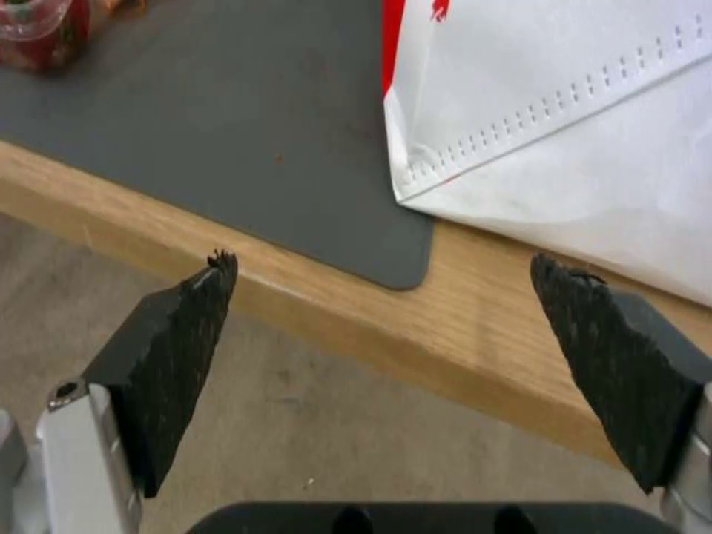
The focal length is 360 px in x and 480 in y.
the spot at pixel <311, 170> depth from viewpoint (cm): 19.9
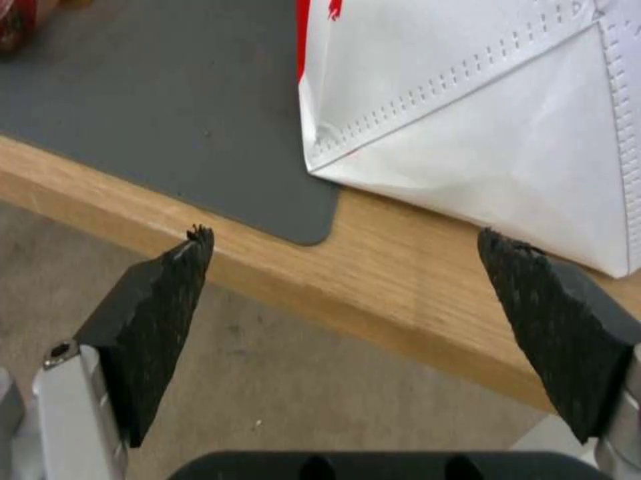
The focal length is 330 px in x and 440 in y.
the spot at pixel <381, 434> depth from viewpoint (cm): 79.9
